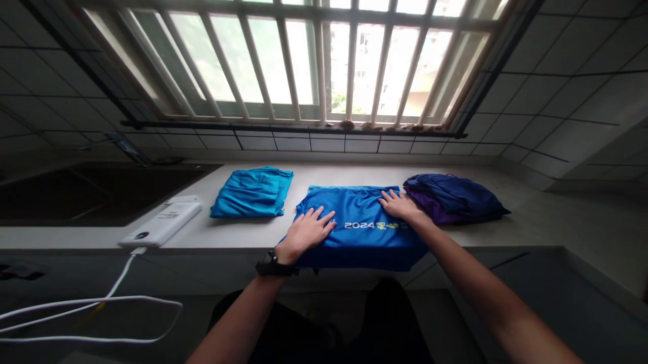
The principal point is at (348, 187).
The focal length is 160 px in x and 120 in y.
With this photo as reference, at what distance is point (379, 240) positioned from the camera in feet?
1.197

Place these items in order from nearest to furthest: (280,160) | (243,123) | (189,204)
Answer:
(189,204)
(243,123)
(280,160)

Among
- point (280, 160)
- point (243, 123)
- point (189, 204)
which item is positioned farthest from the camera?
point (280, 160)

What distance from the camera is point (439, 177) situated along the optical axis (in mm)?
502

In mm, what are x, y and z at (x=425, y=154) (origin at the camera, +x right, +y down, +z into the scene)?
(363, -203, 749)

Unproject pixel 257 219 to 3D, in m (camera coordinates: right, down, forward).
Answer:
(-0.234, 0.113, 0.411)

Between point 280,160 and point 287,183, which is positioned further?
point 280,160

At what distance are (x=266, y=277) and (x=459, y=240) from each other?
42.4 centimetres

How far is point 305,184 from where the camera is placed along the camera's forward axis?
0.636 meters

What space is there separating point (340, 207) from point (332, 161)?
0.398 metres

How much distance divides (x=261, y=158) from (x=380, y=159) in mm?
555

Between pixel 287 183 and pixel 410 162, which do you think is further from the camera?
pixel 410 162

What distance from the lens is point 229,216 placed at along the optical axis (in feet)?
1.297

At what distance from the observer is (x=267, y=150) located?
707 mm

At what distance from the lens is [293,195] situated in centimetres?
56.1

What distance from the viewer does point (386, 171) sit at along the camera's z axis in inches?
29.02

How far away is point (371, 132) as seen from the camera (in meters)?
0.659

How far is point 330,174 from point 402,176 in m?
0.319

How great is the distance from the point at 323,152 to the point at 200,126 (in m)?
0.486

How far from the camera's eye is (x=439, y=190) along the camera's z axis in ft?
1.484

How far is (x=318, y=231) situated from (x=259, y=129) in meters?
0.592

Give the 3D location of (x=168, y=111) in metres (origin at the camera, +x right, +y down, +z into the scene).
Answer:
(-0.651, -0.364, 0.577)

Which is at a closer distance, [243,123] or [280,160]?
[243,123]
